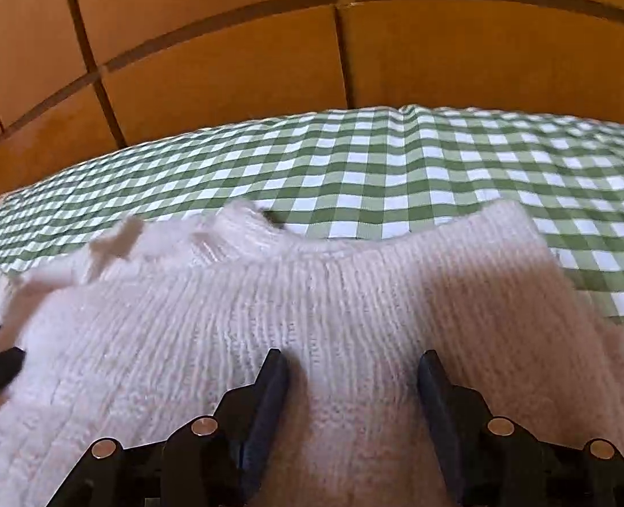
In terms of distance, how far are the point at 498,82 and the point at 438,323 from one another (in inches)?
14.62

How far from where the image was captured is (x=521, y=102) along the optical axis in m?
0.353

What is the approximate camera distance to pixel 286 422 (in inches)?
3.97

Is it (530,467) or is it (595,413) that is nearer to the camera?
(530,467)

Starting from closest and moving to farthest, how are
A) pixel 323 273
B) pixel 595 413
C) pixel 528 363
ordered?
1. pixel 595 413
2. pixel 528 363
3. pixel 323 273

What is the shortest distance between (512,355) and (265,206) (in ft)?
0.562

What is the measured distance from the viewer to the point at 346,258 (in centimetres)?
15.3

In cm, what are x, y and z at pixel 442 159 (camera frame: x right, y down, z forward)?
(9.2, -6.9, 23.6)

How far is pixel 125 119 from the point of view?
50.4 centimetres

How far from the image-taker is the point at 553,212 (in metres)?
0.174

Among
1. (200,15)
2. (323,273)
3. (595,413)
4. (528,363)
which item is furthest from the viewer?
(200,15)

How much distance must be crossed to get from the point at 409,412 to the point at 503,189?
0.532ft

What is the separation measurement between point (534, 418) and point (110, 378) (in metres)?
0.155

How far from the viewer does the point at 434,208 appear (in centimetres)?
19.6

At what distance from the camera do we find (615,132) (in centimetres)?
24.9

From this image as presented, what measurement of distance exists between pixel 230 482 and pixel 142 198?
0.939 ft

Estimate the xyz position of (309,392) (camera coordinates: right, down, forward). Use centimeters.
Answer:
(-0.1, 4.5, 10.8)

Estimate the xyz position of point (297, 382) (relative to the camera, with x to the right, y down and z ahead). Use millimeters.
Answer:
(-5, 42, 111)

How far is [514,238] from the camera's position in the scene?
5.38 inches

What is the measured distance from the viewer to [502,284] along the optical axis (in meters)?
0.122

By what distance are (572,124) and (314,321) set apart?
1.075 feet

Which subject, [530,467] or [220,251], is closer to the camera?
[530,467]

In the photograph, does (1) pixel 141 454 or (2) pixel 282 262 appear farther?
(2) pixel 282 262
